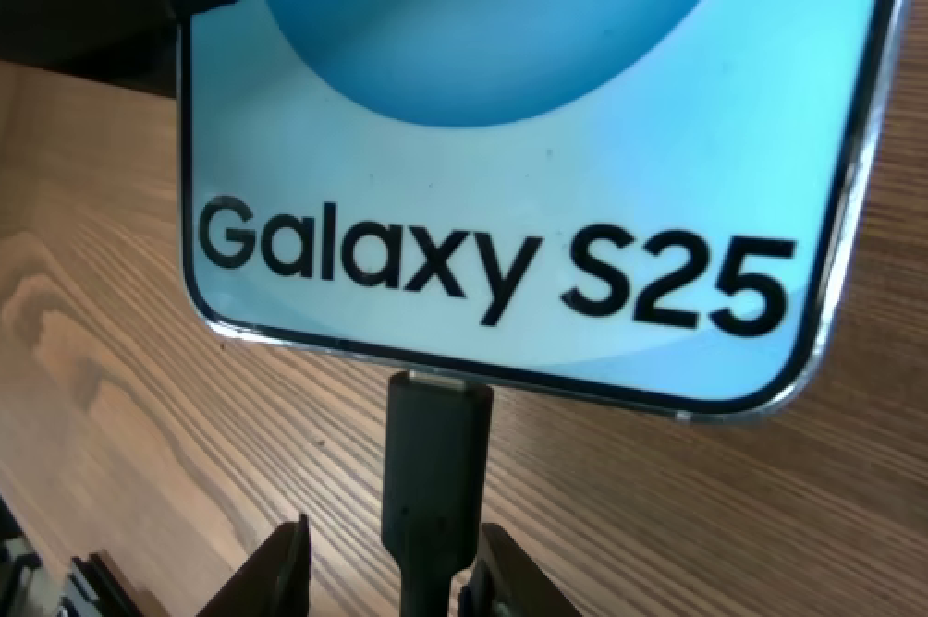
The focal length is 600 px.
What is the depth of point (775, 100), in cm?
4.9
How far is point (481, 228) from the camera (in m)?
0.061
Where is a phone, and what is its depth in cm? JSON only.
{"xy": [522, 193], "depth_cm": 5.9}
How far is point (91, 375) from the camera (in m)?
0.476
